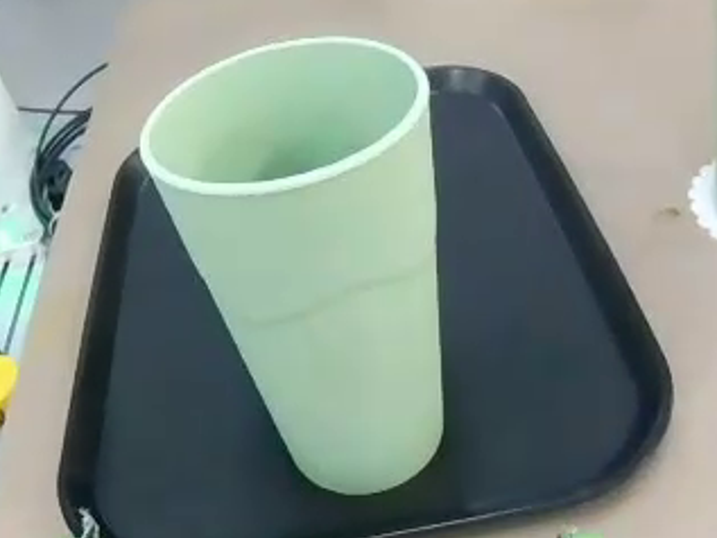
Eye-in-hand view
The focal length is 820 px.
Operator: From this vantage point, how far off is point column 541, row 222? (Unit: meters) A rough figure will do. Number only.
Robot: 0.42
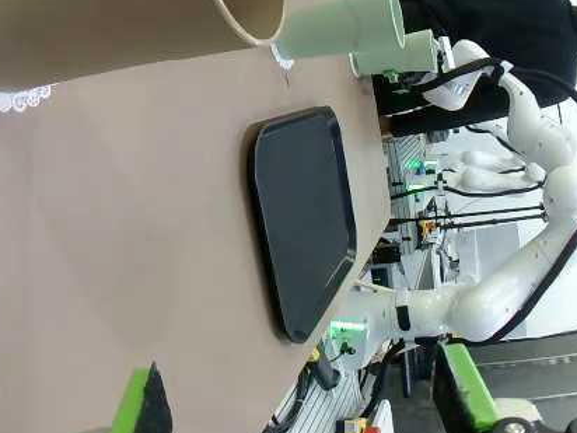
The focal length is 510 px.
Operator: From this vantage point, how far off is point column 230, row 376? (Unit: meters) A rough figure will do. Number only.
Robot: 0.46
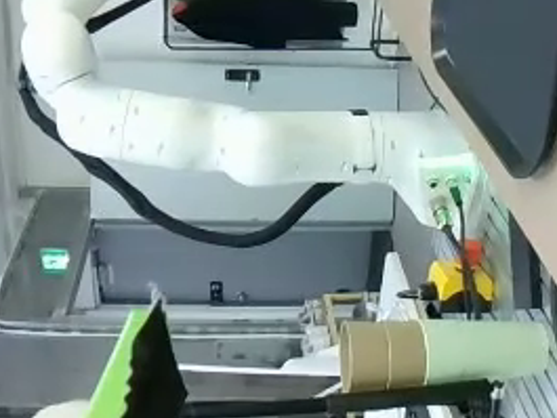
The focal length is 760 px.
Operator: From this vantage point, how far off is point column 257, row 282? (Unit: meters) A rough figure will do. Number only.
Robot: 5.19
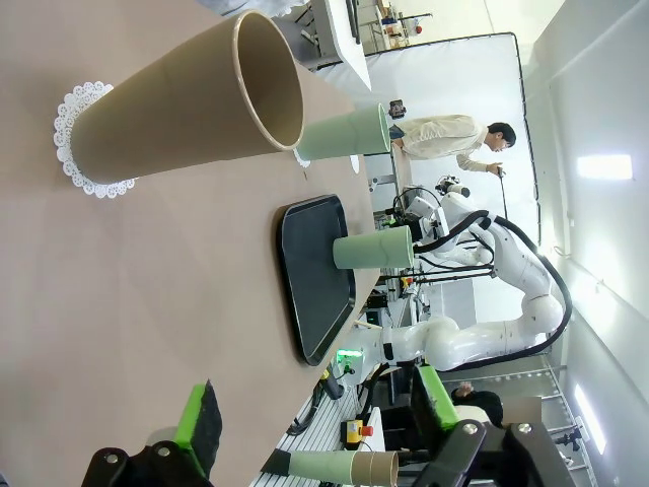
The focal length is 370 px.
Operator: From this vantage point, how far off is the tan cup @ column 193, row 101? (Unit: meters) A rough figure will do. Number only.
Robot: 0.17
